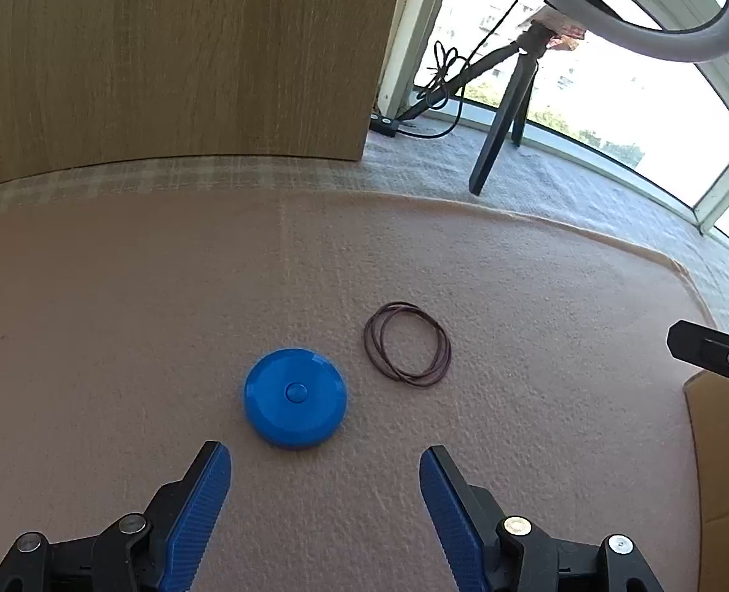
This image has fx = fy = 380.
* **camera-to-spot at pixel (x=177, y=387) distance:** 17.0 centimetres
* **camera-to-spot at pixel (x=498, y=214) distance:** 33.2 centimetres
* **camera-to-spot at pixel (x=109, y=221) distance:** 22.3 centimetres
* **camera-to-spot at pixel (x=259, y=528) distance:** 14.1 centimetres
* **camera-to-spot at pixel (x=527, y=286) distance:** 28.6 centimetres
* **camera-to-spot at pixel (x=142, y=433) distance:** 15.0 centimetres
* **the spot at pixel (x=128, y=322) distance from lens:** 18.3 centimetres
